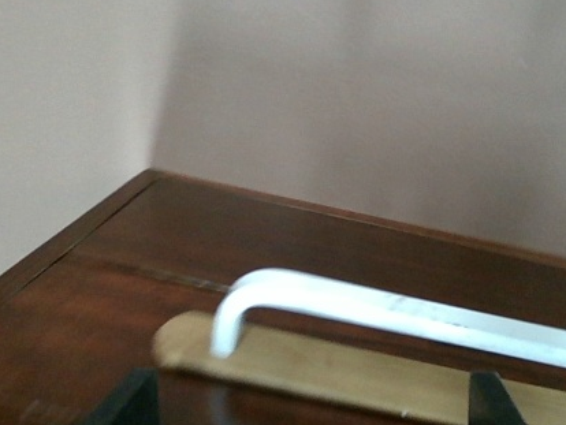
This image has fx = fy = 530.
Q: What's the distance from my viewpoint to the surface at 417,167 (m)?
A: Maybe 0.307 m.
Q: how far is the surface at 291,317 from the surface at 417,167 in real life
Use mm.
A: It's about 139 mm.
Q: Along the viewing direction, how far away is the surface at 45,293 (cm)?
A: Looks like 21.6 cm.
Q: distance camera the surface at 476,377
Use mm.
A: 139 mm from the camera.
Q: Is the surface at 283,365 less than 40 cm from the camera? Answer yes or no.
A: yes
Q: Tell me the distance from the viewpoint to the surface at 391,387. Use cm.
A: I'd estimate 18.1 cm.
